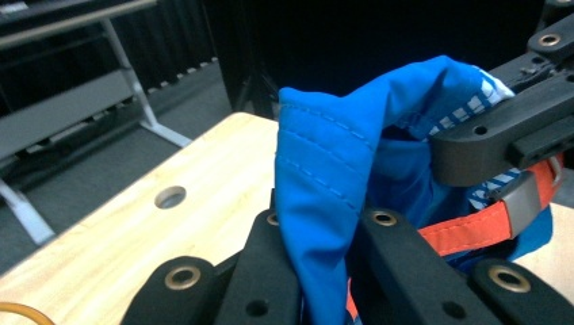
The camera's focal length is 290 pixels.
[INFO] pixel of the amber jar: Not in this picture
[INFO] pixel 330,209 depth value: 6.4 cm
